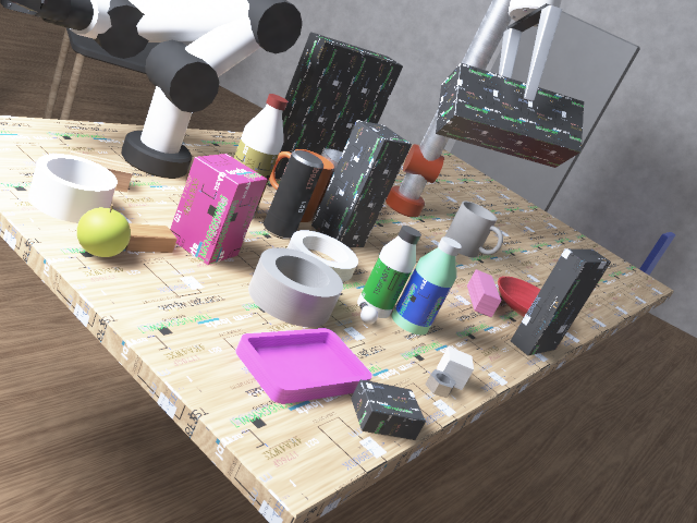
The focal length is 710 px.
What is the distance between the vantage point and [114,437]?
5.164ft

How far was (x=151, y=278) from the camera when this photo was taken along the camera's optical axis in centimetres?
87.1

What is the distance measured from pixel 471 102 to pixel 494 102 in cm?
3.7

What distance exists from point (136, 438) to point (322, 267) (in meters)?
0.85

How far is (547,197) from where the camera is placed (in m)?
2.24

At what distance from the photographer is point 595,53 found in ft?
6.93

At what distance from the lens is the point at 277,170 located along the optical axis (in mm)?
1340

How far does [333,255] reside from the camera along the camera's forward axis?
1.14 metres

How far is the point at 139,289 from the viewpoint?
2.755 feet

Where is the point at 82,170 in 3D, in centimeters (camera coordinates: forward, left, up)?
(96.7, 35.8, 12.2)

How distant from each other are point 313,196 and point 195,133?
33.5cm

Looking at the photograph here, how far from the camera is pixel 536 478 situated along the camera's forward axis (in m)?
2.09

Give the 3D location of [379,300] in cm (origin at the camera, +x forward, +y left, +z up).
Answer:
(100.9, -4.4, -5.5)

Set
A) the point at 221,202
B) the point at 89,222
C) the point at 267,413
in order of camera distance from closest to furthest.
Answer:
the point at 267,413, the point at 89,222, the point at 221,202

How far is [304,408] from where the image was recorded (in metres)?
0.77

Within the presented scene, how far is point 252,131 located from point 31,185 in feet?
1.03

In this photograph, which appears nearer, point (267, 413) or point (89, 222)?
point (267, 413)

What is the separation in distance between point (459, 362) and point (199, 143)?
0.70 metres

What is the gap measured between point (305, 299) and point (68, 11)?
51.6cm

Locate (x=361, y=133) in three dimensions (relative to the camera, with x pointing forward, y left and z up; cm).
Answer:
(113.7, -2.0, 20.4)

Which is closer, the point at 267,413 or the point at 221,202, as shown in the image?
the point at 267,413

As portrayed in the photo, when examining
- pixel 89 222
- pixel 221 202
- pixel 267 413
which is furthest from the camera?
pixel 221 202
